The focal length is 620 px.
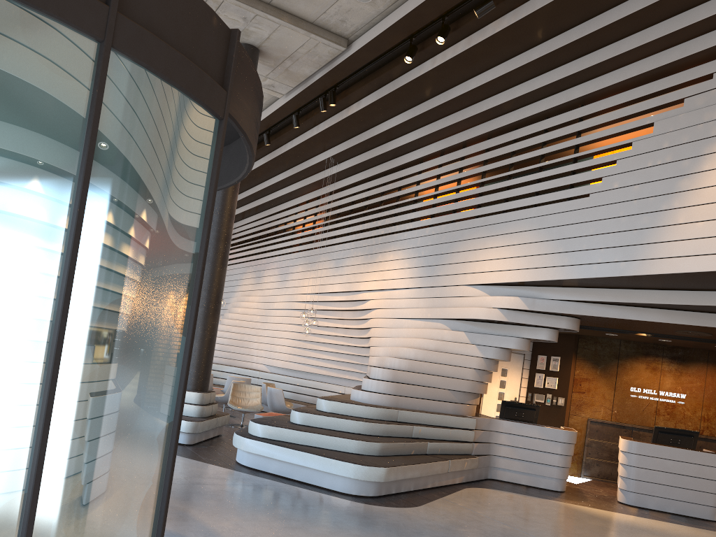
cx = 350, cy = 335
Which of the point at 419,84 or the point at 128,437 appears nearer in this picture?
the point at 128,437

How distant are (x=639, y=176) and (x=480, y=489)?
439 centimetres

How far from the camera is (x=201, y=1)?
7.82 feet

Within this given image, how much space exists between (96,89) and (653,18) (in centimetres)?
673

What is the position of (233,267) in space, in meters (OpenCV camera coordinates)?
(-3.64, -2.09, 19.06)

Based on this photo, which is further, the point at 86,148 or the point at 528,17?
the point at 528,17

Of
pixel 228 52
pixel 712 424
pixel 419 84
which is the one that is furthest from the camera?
pixel 712 424

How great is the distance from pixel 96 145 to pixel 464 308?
7673mm

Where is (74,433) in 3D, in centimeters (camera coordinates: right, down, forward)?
(-93, 33, 208)

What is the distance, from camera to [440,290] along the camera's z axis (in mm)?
10009

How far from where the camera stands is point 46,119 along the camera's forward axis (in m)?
1.92

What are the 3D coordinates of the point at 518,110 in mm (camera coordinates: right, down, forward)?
(2408, -3223, 8856)

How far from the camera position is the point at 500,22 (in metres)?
7.60

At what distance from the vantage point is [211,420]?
9.06m

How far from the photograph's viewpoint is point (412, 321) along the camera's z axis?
413 inches

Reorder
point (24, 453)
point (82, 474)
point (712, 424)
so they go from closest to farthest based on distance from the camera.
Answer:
point (24, 453)
point (82, 474)
point (712, 424)

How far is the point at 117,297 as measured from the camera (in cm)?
217

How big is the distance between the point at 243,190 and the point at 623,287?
11.9 meters

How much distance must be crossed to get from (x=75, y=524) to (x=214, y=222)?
755 centimetres

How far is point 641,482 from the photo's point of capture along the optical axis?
8.68 meters

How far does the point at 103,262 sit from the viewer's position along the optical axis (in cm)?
211

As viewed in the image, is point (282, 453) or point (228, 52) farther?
point (282, 453)

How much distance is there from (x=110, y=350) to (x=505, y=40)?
737 cm
